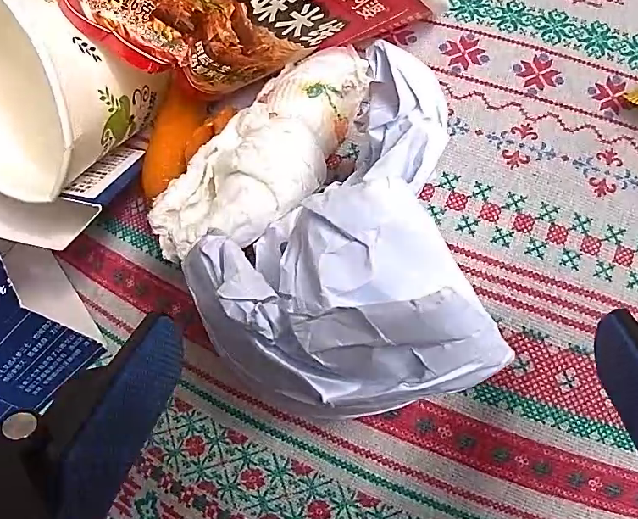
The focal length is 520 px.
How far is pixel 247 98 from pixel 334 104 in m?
0.05

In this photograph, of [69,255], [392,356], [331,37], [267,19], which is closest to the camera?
[392,356]

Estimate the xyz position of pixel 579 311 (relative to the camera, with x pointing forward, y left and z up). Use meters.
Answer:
(0.141, -0.076, -0.018)

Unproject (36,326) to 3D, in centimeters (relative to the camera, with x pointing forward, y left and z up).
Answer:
(15.4, 9.4, -2.5)

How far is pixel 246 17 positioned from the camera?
0.451 ft

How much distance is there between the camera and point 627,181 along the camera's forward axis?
14.7 cm

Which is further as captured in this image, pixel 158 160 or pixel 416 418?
pixel 158 160

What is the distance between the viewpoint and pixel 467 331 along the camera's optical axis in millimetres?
87

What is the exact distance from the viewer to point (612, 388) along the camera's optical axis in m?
0.10

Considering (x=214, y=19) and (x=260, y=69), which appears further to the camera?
(x=260, y=69)

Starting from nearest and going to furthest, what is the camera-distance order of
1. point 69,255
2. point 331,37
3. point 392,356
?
point 392,356
point 331,37
point 69,255

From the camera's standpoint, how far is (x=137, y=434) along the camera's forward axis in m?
0.10

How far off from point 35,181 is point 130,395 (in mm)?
81

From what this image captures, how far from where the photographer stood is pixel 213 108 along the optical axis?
0.19 metres

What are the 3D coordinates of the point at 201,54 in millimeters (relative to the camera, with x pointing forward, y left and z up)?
(149, 38, 61)

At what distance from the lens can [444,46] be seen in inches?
7.06

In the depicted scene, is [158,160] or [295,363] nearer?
[295,363]

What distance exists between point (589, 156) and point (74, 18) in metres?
0.17

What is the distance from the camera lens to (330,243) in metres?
0.10

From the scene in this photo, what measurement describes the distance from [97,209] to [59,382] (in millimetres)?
74

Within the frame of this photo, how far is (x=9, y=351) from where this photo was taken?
153 millimetres

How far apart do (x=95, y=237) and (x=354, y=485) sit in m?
0.13

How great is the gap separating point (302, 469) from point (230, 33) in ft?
0.43
